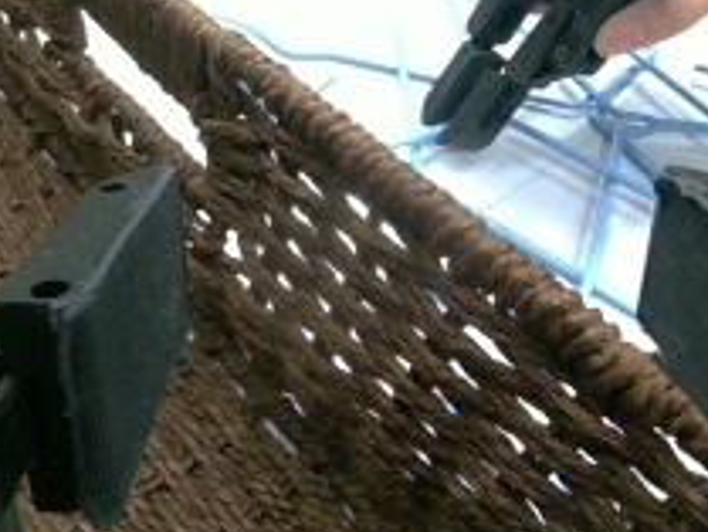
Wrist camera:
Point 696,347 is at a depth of 97 millimeters.
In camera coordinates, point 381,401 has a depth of 171 millimeters.
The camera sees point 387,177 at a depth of 143 millimeters.
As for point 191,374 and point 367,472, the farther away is point 191,374.
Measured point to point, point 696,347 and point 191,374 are 173 millimeters apart.
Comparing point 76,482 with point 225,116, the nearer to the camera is point 76,482.
